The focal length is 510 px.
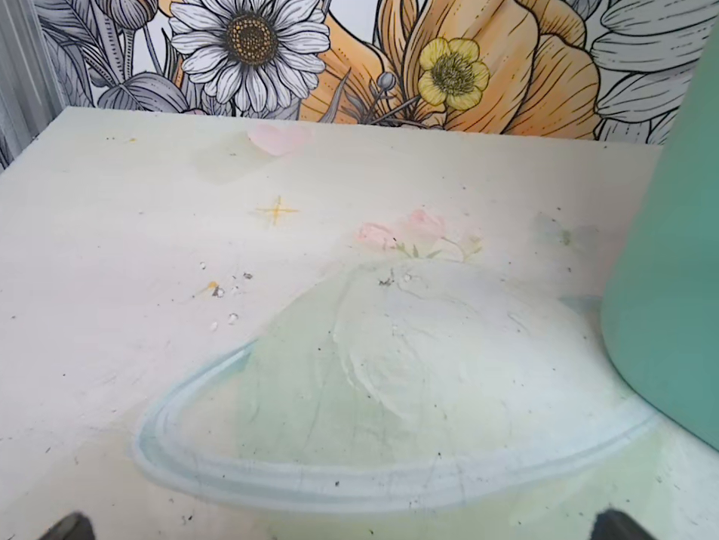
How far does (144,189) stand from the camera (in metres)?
0.351

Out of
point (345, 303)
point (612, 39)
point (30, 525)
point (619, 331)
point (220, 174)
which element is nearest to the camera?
point (30, 525)

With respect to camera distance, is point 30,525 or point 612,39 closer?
point 30,525

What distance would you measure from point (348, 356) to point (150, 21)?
12.34 inches

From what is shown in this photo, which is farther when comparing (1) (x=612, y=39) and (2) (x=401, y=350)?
(1) (x=612, y=39)

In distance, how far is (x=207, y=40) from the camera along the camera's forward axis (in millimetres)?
411

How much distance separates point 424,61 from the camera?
1.362 ft

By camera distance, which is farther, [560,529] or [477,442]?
[477,442]

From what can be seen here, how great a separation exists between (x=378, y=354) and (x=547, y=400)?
84mm

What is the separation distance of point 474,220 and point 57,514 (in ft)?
0.899

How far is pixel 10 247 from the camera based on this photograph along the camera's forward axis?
30.2cm

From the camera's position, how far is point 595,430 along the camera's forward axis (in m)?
0.239

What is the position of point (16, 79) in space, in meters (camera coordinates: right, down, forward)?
(-0.281, -0.146, 0.407)

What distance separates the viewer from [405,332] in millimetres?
274

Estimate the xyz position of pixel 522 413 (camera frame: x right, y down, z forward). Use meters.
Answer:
(0.076, 0.063, 0.243)

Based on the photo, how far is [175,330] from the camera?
26.6 cm

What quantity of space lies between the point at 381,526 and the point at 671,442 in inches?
5.47

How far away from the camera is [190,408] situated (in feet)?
0.768

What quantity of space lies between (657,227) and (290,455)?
0.180 metres

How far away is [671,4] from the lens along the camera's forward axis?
38.5cm

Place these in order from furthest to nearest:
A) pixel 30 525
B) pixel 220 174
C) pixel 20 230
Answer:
pixel 220 174 > pixel 20 230 > pixel 30 525

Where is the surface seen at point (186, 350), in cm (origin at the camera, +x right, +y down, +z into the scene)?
(-8.8, 3.8, 25.7)
